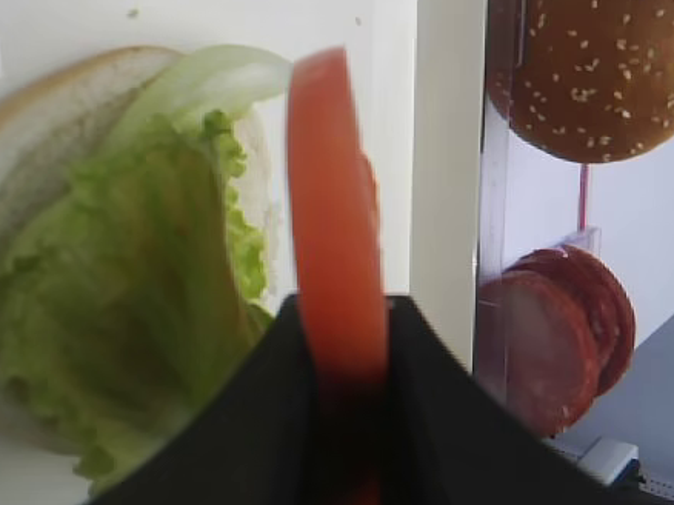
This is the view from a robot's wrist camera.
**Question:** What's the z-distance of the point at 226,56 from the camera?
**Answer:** 0.166 m

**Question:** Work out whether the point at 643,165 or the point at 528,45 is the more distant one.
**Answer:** the point at 643,165

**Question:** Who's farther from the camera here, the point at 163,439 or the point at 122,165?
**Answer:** the point at 163,439

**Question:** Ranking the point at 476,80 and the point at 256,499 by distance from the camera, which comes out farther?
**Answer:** the point at 476,80

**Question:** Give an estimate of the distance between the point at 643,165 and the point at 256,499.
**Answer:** 0.507 m

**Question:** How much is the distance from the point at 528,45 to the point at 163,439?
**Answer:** 0.189 m

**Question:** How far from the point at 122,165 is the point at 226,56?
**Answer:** 0.045 m

